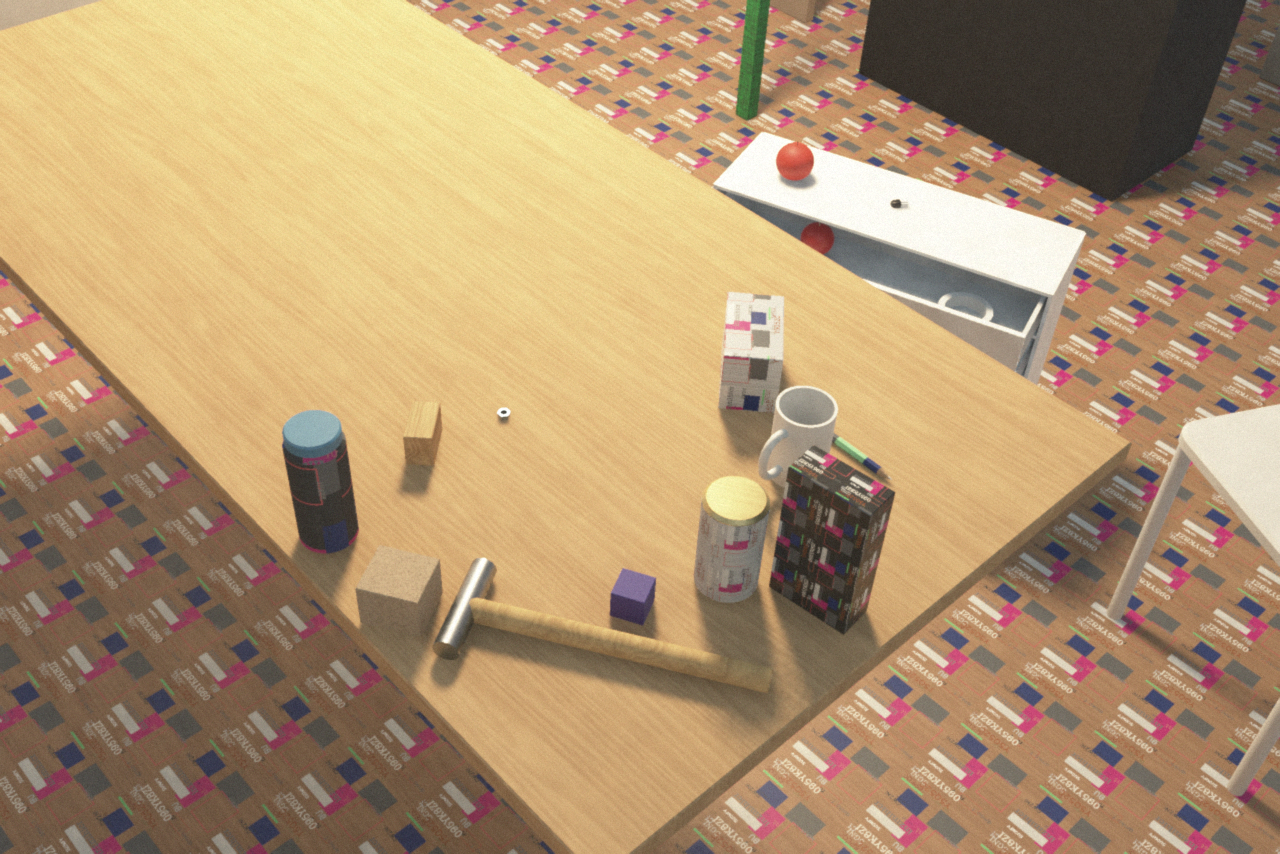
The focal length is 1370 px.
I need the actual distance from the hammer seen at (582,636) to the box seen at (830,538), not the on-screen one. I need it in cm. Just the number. 25
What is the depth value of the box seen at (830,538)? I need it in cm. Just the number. 129
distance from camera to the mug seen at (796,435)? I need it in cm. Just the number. 144
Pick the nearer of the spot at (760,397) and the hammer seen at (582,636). hammer seen at (582,636)
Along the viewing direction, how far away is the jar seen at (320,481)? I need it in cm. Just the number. 132
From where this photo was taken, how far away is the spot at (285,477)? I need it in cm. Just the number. 148
